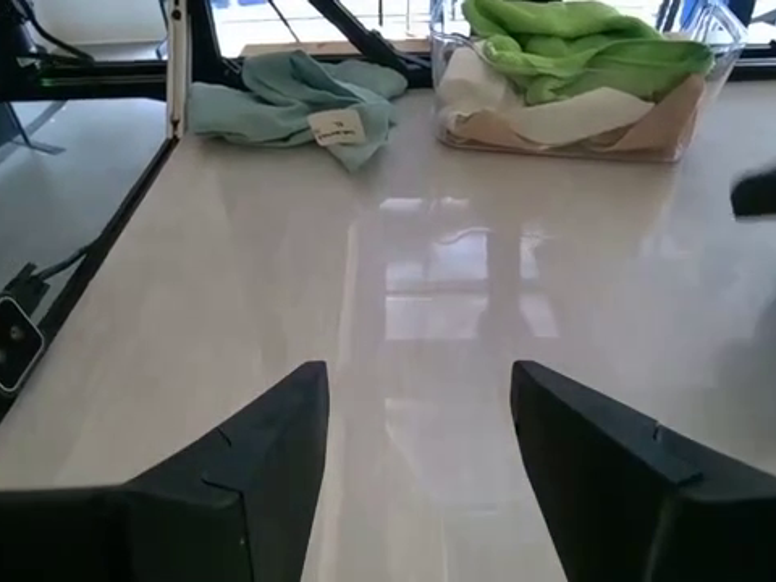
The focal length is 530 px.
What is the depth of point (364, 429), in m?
0.283
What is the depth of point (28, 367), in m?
0.306
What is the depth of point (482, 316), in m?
0.341
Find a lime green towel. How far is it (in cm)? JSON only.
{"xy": [566, 47], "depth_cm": 47.2}
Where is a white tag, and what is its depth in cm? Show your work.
Pixel: (337, 123)
Opposite edges: (312, 129), (361, 125)
Apparent size = √((361 - 312)² + (129 - 125)²) = 49 px
Actual size ≈ 4.7 cm
Distance = focal length × actual size / apparent size = 530 × 4.7 / 49 = 50.8 cm
